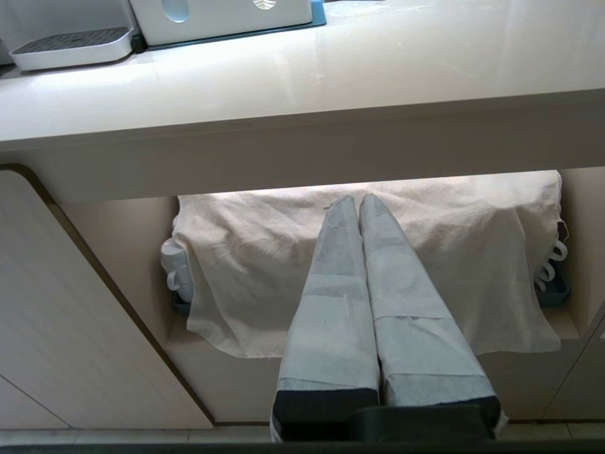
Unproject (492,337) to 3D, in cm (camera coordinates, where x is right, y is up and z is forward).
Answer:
(35.5, -20.5, 74.3)

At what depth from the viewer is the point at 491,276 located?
718mm

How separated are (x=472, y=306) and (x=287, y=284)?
354mm

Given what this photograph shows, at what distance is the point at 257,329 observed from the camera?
2.728 ft

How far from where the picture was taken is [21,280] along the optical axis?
27.04 inches

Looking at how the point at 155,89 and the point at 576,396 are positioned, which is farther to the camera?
the point at 576,396

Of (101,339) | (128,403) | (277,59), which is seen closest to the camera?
(277,59)

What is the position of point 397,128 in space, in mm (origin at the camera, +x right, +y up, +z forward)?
(106, 110, 454)

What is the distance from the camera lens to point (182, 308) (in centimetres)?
87.2

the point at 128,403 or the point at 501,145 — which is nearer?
the point at 501,145

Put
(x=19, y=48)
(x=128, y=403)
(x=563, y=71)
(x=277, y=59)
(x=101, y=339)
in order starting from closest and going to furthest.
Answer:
1. (x=563, y=71)
2. (x=277, y=59)
3. (x=19, y=48)
4. (x=101, y=339)
5. (x=128, y=403)

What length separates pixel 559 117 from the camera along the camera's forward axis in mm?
428

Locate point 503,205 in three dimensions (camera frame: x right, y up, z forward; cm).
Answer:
(34.7, 3.7, 68.9)

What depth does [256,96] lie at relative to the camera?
1.633 feet

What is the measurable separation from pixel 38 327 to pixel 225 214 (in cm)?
40.7

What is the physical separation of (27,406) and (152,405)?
345 mm

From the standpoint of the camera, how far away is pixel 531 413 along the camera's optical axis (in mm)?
951

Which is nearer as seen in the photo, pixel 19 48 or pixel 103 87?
pixel 103 87

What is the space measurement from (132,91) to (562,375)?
950 mm

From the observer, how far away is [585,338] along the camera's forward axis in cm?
72.3

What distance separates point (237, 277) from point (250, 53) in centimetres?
40.8

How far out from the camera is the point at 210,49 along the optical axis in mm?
654

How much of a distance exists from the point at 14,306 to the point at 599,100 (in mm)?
919
